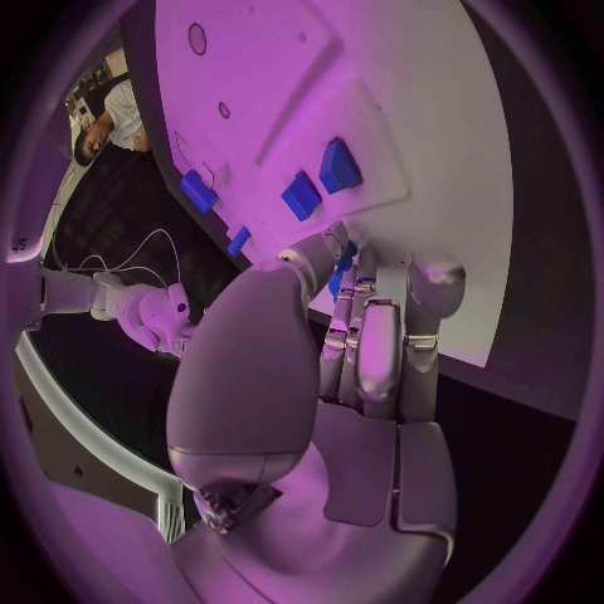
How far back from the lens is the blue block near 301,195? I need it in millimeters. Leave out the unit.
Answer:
102
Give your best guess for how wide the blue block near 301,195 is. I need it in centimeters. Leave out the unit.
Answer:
1.9
